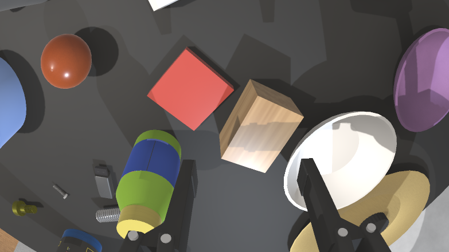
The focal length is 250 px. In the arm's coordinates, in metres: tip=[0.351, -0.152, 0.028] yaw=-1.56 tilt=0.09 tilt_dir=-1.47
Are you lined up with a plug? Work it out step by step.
Plug: at (104, 182)
Where the gripper would land: (240, 134)
Offset right in the picture ~ -0.141 m
Offset up in the picture ~ -0.069 m
Picture right, in the arm's axes = (cos(yaw), sin(yaw)) = (cos(-1.56), sin(-1.56)) = (0.011, -1.000)
Picture up, in the arm's axes = (-sin(yaw), cos(yaw)) = (1.000, 0.011)
Move = offset right * picture right + offset up * picture up = -0.141 * (0.011, -1.000) + (-0.069) * (1.000, 0.011) = (-0.071, 0.140) m
New position = tip + move = (0.351, -0.152) + (-0.071, 0.140) = (0.280, -0.012) m
Distance to move = sqrt((-0.071)**2 + 0.140**2) = 0.157 m
Lined up (within 0.02 m)? 0.157 >= 0.02, so no
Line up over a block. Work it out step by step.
Block: at (258, 127)
Where the gripper would land: (240, 134)
Offset right in the picture ~ 0.013 m
Offset up in the picture ~ 0.006 m
Picture right, in the arm's axes = (cos(yaw), sin(yaw)) = (cos(-1.56), sin(-1.56)) = (0.011, -1.000)
Picture up, in the arm's axes = (-sin(yaw), cos(yaw)) = (1.000, 0.011)
Move = offset right * picture right + offset up * picture up = 0.013 * (0.011, -1.000) + 0.006 * (1.000, 0.011) = (0.006, -0.013) m
New position = tip + move = (0.351, -0.152) + (0.006, -0.013) = (0.357, -0.165) m
Distance to move = sqrt(0.006**2 + (-0.013)**2) = 0.014 m
Lined up before moving (within 0.02 m)? 0.014 < 0.02, so yes
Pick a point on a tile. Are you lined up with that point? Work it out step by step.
Tile: at (190, 89)
Where the gripper would land: (240, 134)
Offset right in the picture ~ -0.037 m
Offset up in the picture ~ 0.028 m
Picture right, in the arm's axes = (cos(yaw), sin(yaw)) = (cos(-1.56), sin(-1.56)) = (0.011, -1.000)
Picture up, in the arm's axes = (-sin(yaw), cos(yaw)) = (1.000, 0.011)
Move = offset right * picture right + offset up * picture up = -0.037 * (0.011, -1.000) + 0.028 * (1.000, 0.011) = (0.028, 0.037) m
New position = tip + move = (0.351, -0.152) + (0.028, 0.037) = (0.379, -0.115) m
Distance to move = sqrt(0.028**2 + 0.037**2) = 0.046 m
Lined up (within 0.02 m)? 0.046 >= 0.02, so no
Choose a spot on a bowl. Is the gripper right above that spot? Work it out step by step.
Bowl: at (344, 156)
Where the gripper would land: (240, 134)
Offset right in the picture ~ 0.120 m
Offset up in the picture ~ -0.057 m
Picture right, in the arm's axes = (cos(yaw), sin(yaw)) = (cos(-1.56), sin(-1.56)) = (0.011, -1.000)
Picture up, in the arm's axes = (-sin(yaw), cos(yaw)) = (1.000, 0.011)
Move = offset right * picture right + offset up * picture up = 0.120 * (0.011, -1.000) + (-0.057) * (1.000, 0.011) = (-0.056, -0.121) m
New position = tip + move = (0.351, -0.152) + (-0.056, -0.121) = (0.295, -0.273) m
Distance to move = sqrt((-0.056)**2 + (-0.121)**2) = 0.133 m
Lined up (within 0.02 m)? 0.133 >= 0.02, so no
